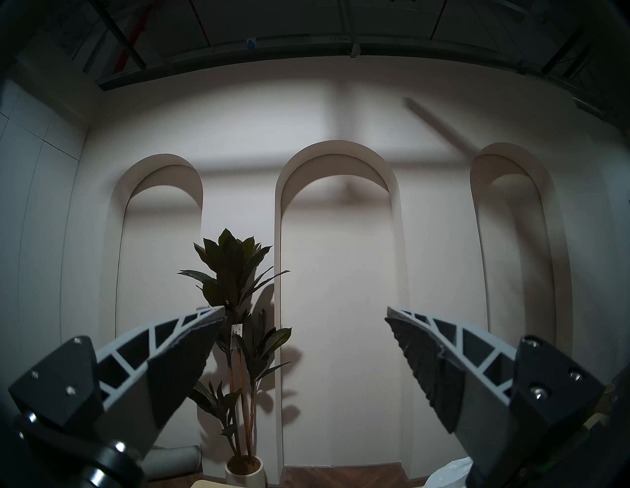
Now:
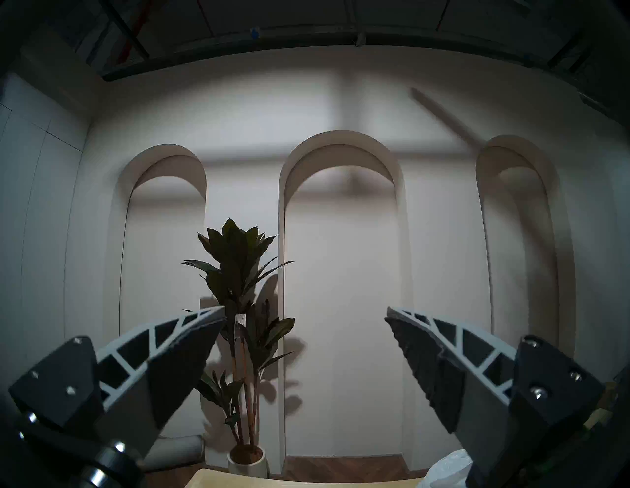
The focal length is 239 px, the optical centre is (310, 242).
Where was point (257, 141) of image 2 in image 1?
[254, 151]
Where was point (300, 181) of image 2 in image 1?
[296, 191]
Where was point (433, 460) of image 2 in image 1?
[432, 469]
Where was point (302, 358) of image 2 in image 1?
[299, 368]
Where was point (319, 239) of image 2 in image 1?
[316, 248]
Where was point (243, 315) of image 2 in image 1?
[240, 325]
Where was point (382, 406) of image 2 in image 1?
[380, 415]
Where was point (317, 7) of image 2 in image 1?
[312, 17]
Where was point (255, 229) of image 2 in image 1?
[251, 239]
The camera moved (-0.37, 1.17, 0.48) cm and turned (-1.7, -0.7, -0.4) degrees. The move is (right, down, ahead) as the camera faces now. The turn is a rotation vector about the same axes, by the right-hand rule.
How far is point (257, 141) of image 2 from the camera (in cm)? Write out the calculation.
Same point in image 1: (254, 151)
Lens distortion: small
Without the rotation = (254, 151) rotated by (1.7, 0.7, 0.4) degrees = (257, 143)
Parallax in y = 143 - 141 = 2 px, too small to triangulate
Depth: about 157.8 cm
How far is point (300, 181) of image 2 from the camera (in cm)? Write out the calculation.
Same point in image 1: (296, 191)
Lens distortion: small
Without the rotation = (296, 191) rotated by (1.7, 0.7, 0.4) degrees = (299, 183)
Parallax in y = 183 - 181 = 2 px, too small to triangulate
Depth: about 172.0 cm
